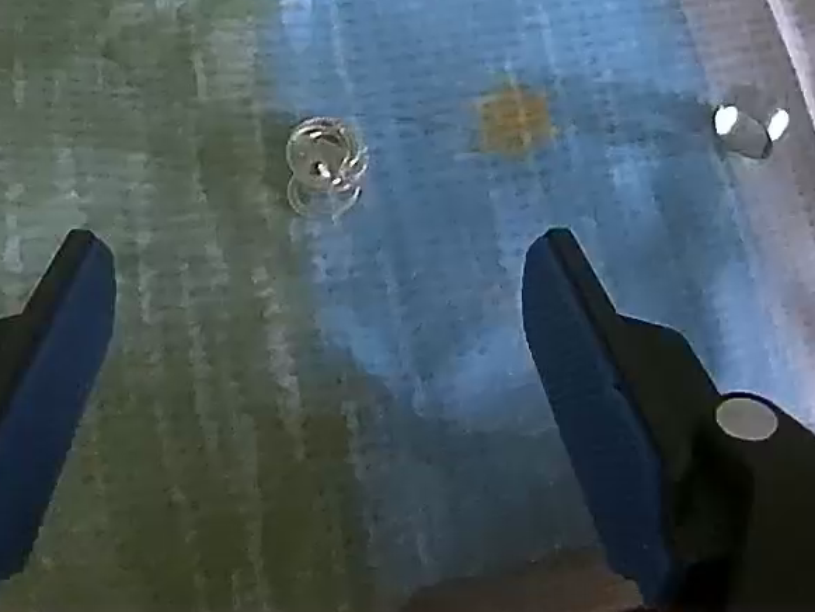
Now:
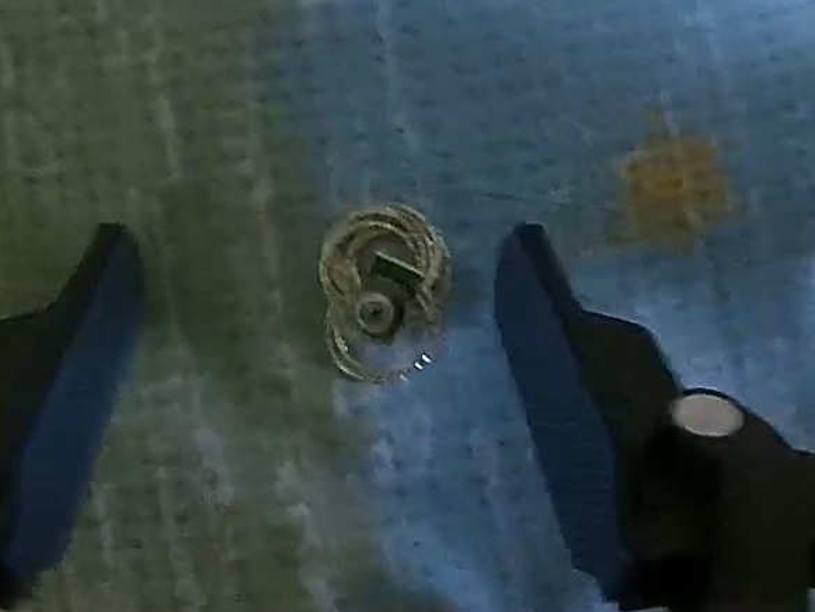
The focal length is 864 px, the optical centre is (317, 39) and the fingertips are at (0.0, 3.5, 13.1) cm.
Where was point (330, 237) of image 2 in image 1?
[295, 133]
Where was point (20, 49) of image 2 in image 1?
[109, 21]
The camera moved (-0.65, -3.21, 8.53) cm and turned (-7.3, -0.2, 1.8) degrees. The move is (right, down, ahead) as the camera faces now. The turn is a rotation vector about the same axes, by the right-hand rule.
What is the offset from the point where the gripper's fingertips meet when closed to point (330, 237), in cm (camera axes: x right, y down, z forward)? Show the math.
Match in image 1: (295, 133)
Lens distortion: small
Without the rotation = (295, 133) rotated by (7.3, 0.2, -1.8) degrees = (299, 23)
Disparity in y = 23 - 237 = -214 px
Pixels from centre = 23 - 39 = -16 px
Depth = (focal length * move down - pixels from centre * move ahead) / disparity = (864 * (-3.21) - (-16) * 8.53) / (-214) = (-2773.44 - (-136.48)) / (-214) = -2636.96 / (-214) = 12.3 cm
Right of the camera = (x - centre x) * depth / focal length = (330 - 317) * 12.3 / 864 = 0.2 cm
Down from the camera = (y - centre y) * depth / focal length = (237 - 39) * 12.3 / 864 = 2.8 cm
Offset = (right, down, depth) - fingertips = (0.2, 2.8, 12.3) - (0.0, 3.5, 13.1) = (0.2, -0.7, -0.8) cm
Would the fingertips close on that exact spot? yes
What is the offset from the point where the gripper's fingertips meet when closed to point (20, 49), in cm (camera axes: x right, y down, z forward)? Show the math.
Match in image 1: (109, 21)
Lens distortion: small
Without the rotation = (109, 21) rotated by (7.3, 0.2, -1.8) degrees = (108, -83)
Disparity in y = -83 - 49 = -132 px
Pixels from centre = -83 - 39 = -122 px
Depth = (focal length * move down - pixels from centre * move ahead) / disparity = (864 * (-3.21) - (-122) * 8.53) / (-132) = (-2773.44 - (-1040.66)) / (-132) = -1732.78 / (-132) = 13.1 cm
Right of the camera ~ -4.7 cm
Down from the camera ~ 0.2 cm
Offset = (right, down, depth) - fingertips = (-4.7, 0.2, 13.1) - (0.0, 3.5, 13.1) = (-4.7, -3.3, 0.0) cm
Would the fingertips close on that exact spot? no
